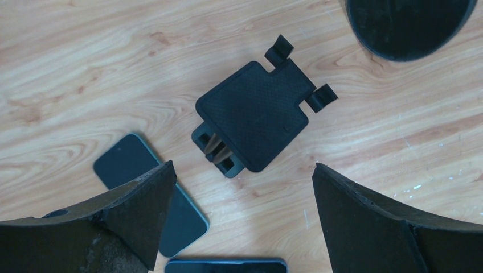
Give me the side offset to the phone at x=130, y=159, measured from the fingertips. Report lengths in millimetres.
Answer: 133 mm left
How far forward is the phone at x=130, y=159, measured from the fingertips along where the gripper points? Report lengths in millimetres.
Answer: About 79 mm
